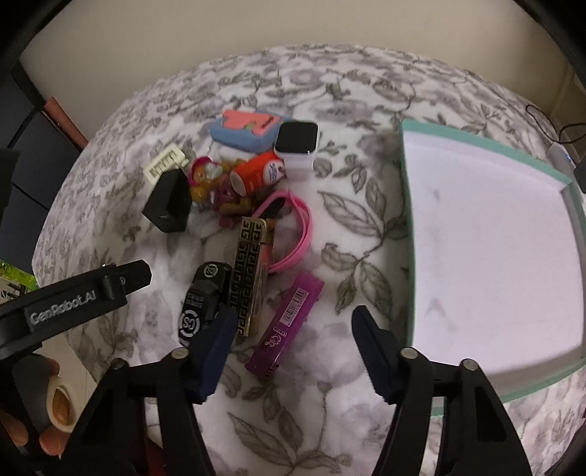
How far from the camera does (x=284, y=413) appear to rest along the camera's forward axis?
128 mm

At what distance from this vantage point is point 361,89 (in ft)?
0.760

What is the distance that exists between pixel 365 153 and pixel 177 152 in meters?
0.205

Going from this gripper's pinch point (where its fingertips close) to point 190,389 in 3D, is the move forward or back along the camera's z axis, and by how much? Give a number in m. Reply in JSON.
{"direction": "back", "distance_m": 0.070}

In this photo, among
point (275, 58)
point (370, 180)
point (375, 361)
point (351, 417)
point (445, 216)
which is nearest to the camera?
point (375, 361)

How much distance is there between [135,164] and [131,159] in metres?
0.033

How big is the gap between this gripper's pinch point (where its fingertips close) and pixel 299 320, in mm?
16

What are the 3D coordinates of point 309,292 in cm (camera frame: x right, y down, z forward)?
(1.2, 2.7, 14.8)

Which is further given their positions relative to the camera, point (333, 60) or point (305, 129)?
point (333, 60)

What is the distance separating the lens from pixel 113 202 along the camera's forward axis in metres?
0.254

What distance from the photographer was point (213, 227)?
194mm

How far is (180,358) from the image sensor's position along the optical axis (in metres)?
0.068

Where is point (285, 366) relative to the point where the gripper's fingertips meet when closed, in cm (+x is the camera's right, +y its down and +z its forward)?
(-0.6, 4.3, 1.2)

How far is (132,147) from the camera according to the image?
30.2 centimetres

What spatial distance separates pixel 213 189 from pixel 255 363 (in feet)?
0.465

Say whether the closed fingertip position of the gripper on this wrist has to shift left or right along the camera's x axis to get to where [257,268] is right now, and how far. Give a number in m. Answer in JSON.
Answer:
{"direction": "left", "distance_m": 0.023}

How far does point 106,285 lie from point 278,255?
124mm

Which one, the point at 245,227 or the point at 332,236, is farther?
the point at 332,236

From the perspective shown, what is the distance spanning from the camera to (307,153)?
154mm

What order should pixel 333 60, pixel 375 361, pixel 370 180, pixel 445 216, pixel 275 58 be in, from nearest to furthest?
pixel 375 361, pixel 445 216, pixel 370 180, pixel 333 60, pixel 275 58

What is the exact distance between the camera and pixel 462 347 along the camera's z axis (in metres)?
0.118

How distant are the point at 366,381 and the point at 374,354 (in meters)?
0.067

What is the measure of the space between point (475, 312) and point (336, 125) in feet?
0.731

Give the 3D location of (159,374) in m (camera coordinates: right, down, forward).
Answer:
(-0.045, 0.042, 0.059)

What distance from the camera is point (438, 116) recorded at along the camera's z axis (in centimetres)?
19.5

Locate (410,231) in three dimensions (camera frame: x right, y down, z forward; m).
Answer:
(0.079, -0.013, 0.135)
